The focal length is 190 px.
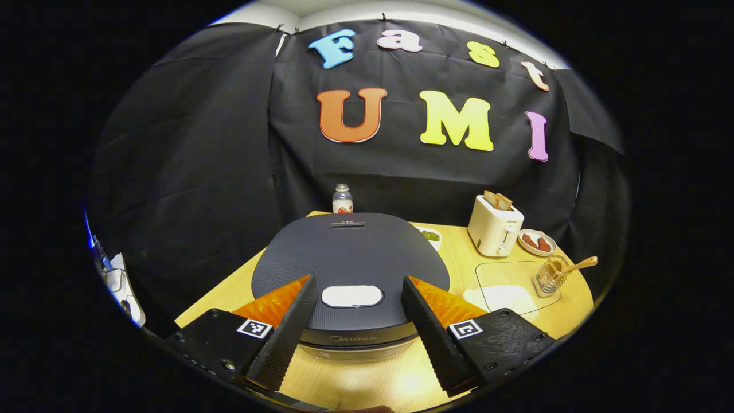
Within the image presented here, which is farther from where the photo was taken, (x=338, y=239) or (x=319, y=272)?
(x=338, y=239)

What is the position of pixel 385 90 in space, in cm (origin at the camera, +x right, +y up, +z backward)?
(9.3, 59.0, -65.2)

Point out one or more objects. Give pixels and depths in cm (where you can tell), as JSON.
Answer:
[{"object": "clear rice box", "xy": [504, 287]}, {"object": "pale oval button", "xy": [351, 296], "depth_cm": 14.4}, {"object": "wooden spoon", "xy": [581, 264]}, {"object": "chopstick holder", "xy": [549, 279]}, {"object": "rice cooker", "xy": [349, 258], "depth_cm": 19.5}, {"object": "toaster", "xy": [494, 226], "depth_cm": 41.1}]

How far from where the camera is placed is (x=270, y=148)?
805 mm

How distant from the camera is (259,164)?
0.759m

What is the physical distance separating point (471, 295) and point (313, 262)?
0.376m

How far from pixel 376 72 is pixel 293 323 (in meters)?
0.964

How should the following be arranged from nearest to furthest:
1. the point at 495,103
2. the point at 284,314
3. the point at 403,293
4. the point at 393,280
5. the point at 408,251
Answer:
the point at 284,314, the point at 403,293, the point at 393,280, the point at 408,251, the point at 495,103

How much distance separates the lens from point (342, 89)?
678 millimetres

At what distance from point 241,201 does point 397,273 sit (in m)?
0.819

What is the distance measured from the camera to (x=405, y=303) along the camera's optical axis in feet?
0.431

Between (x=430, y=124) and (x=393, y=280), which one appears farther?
(x=430, y=124)

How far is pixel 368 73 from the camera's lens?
0.630 metres

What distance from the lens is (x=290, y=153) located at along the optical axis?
0.827 metres

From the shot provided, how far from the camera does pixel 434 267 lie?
180mm

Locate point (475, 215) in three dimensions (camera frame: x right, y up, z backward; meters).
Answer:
(0.386, -0.029, -0.553)

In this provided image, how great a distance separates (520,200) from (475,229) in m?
0.405

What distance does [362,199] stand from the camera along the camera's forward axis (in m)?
0.831
